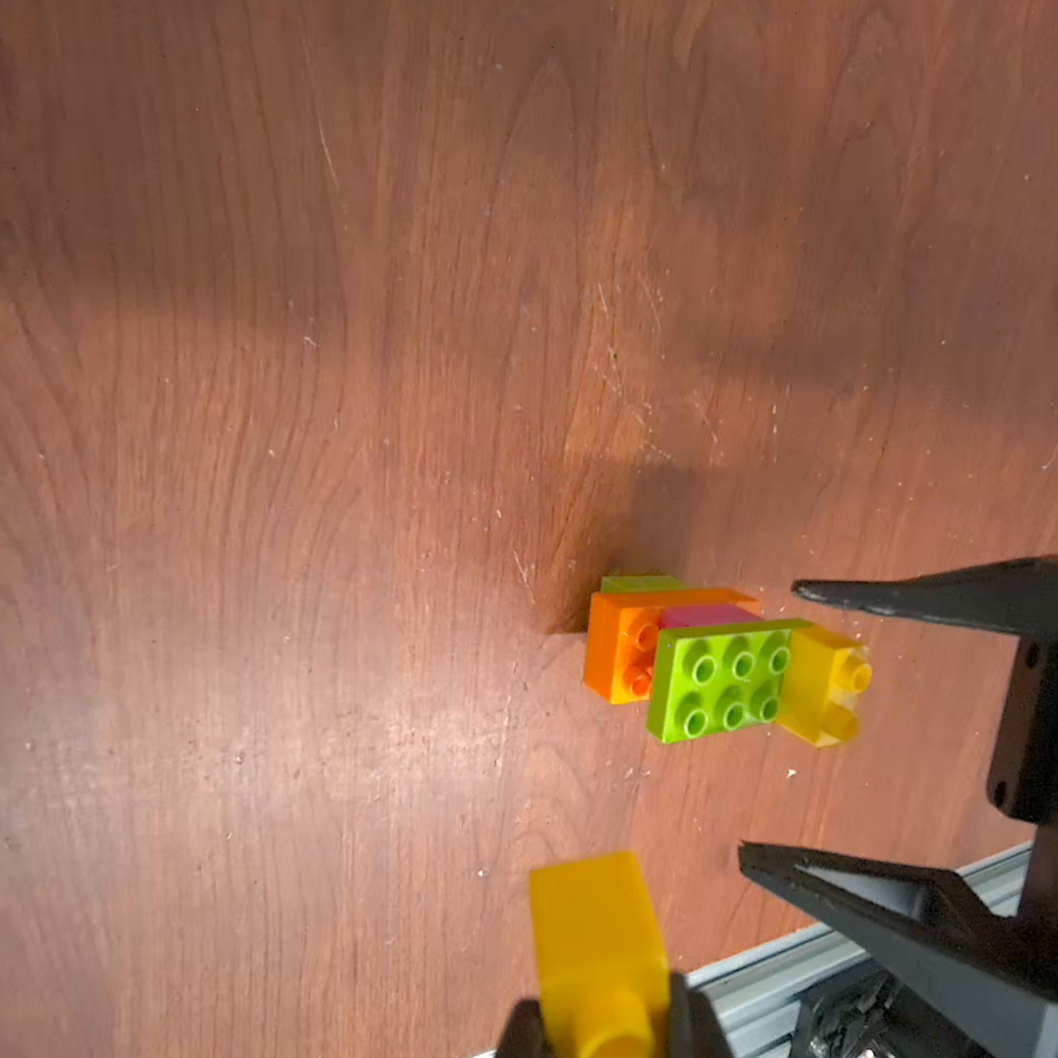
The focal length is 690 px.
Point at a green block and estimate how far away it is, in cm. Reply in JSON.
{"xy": [720, 667], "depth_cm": 22.5}
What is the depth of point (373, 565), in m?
0.220
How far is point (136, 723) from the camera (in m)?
0.198
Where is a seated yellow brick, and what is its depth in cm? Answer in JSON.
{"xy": [829, 671], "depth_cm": 22.4}
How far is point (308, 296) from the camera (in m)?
0.190
